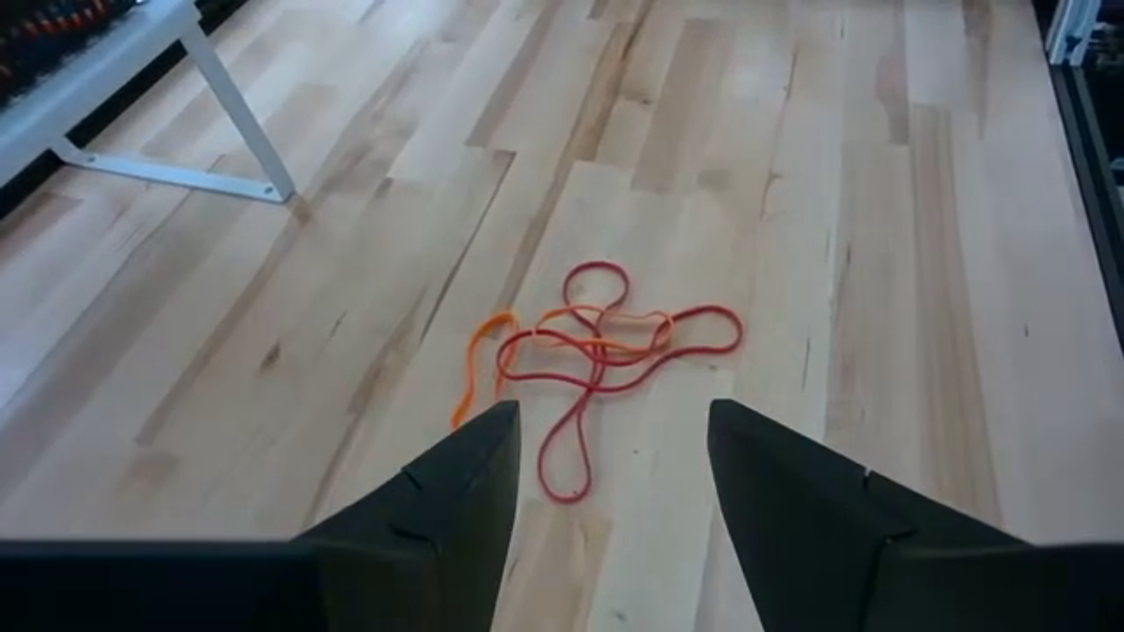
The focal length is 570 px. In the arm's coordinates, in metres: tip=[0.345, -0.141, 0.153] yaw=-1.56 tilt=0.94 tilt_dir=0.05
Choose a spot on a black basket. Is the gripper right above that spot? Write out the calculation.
Black basket: at (48, 32)
Going straight down, the gripper lands at: (614, 579)
Error right in the picture ≈ -0.250 m
Error up in the picture ≈ 0.209 m
Picture right, in the arm's axes = (cos(yaw), sin(yaw)) = (cos(-1.56), sin(-1.56)) = (0.011, -1.000)
Picture up, in the arm's axes = (-sin(yaw), cos(yaw)) = (1.000, 0.011)
Move = error right * picture right + error up * picture up = -0.250 * (0.011, -1.000) + 0.209 * (1.000, 0.011) = (0.206, 0.252) m
Goal = tip + move = (0.345, -0.141) + (0.206, 0.252) = (0.551, 0.111) m
Distance to move = sqrt(0.206^2 + 0.252^2) = 0.325 m
Lined up (within 0.02 m)? 0.325 >= 0.02, so no
